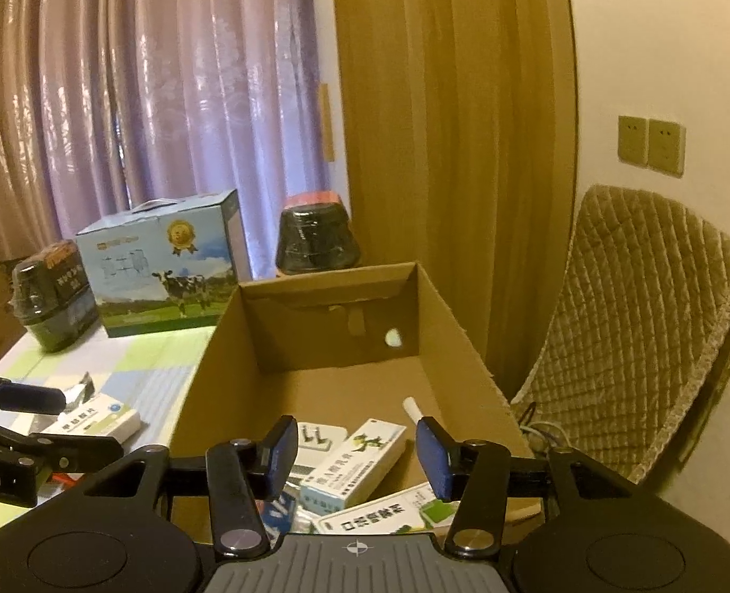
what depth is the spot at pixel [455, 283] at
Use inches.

33.8in

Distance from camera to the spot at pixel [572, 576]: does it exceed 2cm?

yes

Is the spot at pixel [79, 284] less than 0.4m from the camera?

no

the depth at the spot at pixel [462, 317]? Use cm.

90.0cm

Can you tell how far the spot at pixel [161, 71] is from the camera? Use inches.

49.0in

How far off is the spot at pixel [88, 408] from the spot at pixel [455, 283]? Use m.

0.733m

